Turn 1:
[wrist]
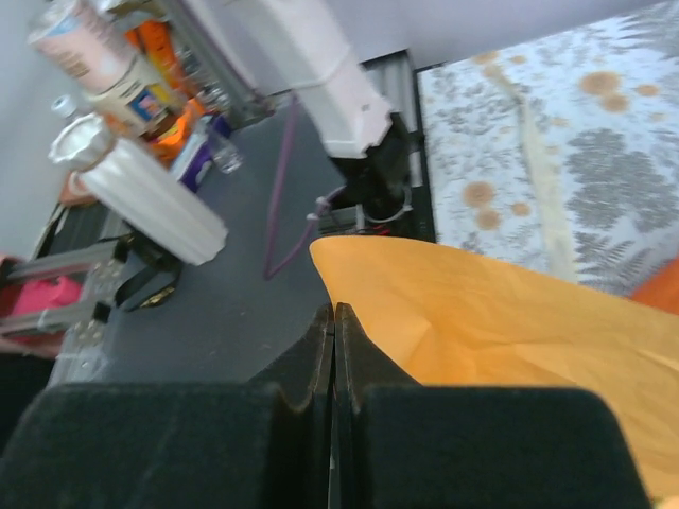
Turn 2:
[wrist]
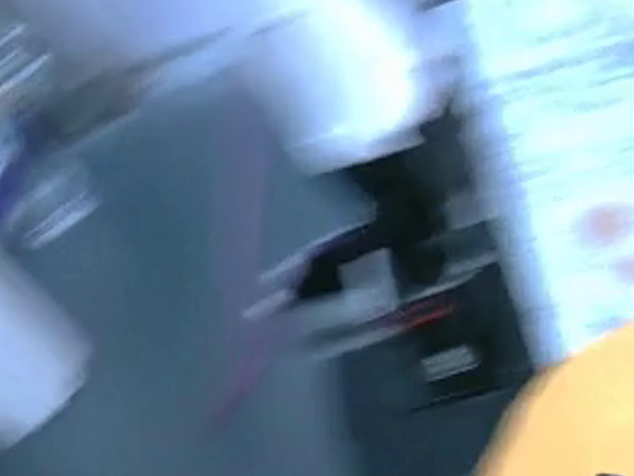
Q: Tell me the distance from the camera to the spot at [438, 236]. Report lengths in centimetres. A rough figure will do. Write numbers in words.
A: Fifty-eight centimetres.
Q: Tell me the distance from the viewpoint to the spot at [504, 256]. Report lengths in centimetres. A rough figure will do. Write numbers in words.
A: Sixty-one centimetres.
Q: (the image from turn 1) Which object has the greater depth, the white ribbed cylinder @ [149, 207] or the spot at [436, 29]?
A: The spot at [436, 29].
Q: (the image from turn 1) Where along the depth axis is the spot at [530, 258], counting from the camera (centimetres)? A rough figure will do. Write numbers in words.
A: Forty-six centimetres.
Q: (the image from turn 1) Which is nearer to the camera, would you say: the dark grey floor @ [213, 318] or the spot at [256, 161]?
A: The dark grey floor @ [213, 318].
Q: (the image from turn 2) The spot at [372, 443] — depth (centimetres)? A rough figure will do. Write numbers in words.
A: Fifty-six centimetres.
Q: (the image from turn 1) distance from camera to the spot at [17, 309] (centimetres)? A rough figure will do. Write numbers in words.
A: Seventy-five centimetres.
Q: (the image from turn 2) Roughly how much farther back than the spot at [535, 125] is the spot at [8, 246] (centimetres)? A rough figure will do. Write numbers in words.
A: Ten centimetres.
